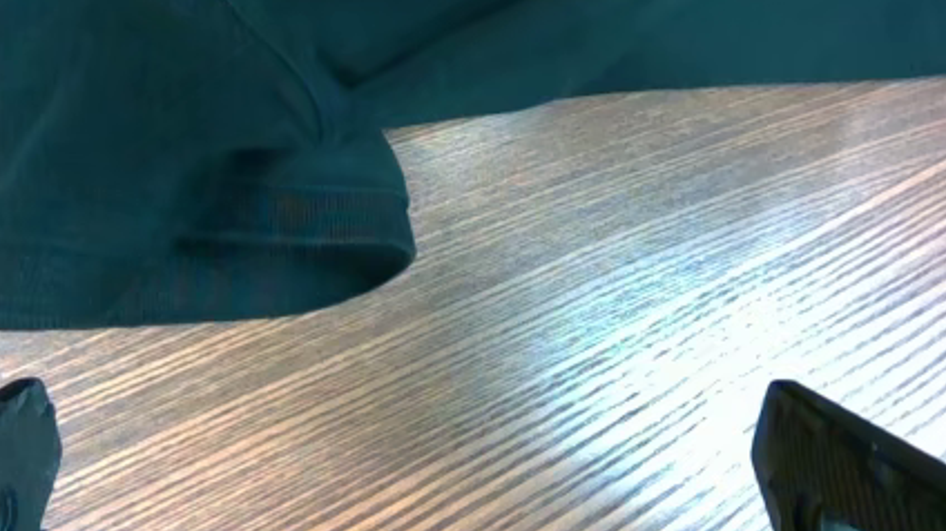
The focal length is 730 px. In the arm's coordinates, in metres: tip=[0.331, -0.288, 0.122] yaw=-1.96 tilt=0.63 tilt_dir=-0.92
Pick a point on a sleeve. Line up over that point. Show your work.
Sleeve: at (199, 204)
Spot straight below the gripper: (262, 308)
Gap right in the image ≈ -0.018 m
Gap up in the image ≈ 0.029 m
Image right, in the arm's axes = (cos(yaw), sin(yaw)) = (cos(-1.96), sin(-1.96)) = (-0.379, -0.925)
Image up, in the arm's axes = (-sin(yaw), cos(yaw)) = (0.925, -0.379)
Move = gap right * image right + gap up * image up = -0.018 * (-0.379, -0.925) + 0.029 * (0.925, -0.379) = (0.034, 0.006) m
New position = tip + move = (0.331, -0.288) + (0.034, 0.006) = (0.365, -0.282) m
Distance to move = sqrt(0.034^2 + 0.006^2) = 0.035 m
Lined up before moving (within 0.02 m)? 0.035 >= 0.02, so no
